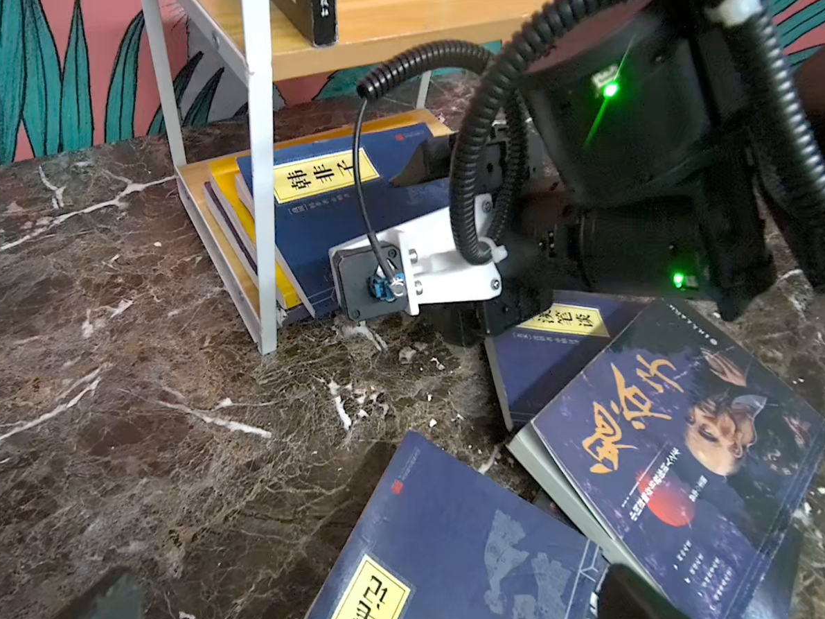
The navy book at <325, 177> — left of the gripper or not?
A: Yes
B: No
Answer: A: Yes
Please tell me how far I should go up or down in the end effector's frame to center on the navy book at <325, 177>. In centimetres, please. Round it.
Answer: up: 2 centimetres
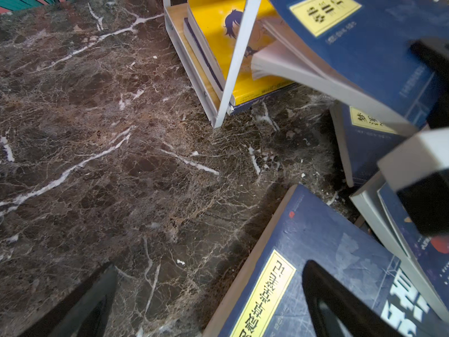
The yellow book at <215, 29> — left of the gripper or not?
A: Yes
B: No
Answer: B: No
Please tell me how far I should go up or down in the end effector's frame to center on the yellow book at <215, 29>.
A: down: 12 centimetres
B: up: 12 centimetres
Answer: B: up: 12 centimetres
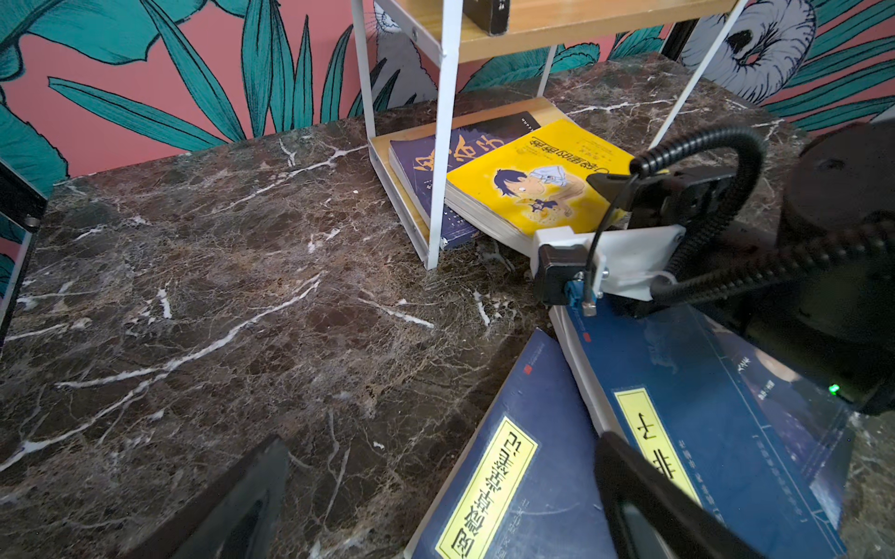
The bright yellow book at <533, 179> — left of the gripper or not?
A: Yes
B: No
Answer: B: No
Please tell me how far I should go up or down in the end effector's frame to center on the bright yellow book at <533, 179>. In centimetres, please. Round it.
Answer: up: 2 centimetres
